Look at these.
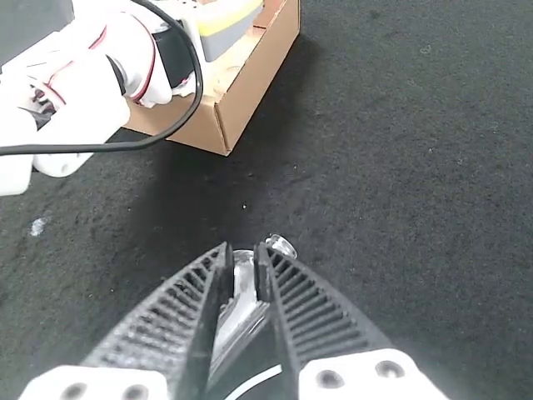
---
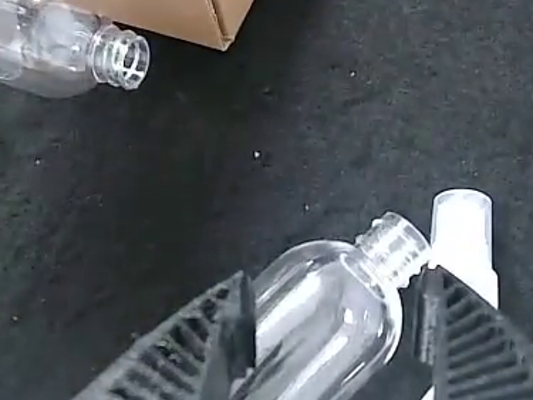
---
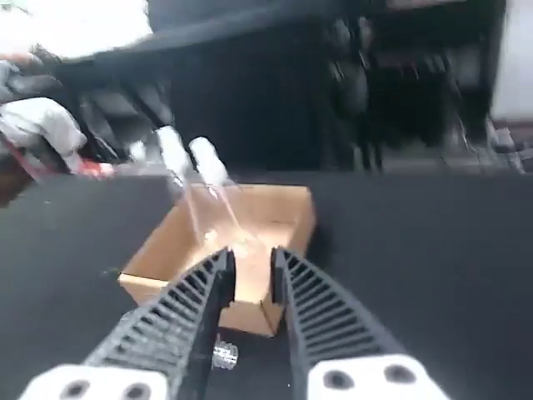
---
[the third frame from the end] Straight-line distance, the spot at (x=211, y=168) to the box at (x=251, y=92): 5.8 centimetres.
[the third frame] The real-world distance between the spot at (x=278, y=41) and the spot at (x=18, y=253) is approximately 47.6 centimetres.
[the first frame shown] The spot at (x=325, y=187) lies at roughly 23.7 centimetres from the camera.
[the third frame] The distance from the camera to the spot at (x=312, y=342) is 9.0 centimetres.
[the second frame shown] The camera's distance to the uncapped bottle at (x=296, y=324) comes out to 15.0 centimetres.
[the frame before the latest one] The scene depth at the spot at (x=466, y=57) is 21.3 centimetres.
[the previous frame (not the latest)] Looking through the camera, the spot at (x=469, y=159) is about 19.9 centimetres away.
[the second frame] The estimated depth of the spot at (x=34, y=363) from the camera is 19.8 centimetres.
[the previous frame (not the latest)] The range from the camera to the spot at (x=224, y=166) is 21.3 centimetres.
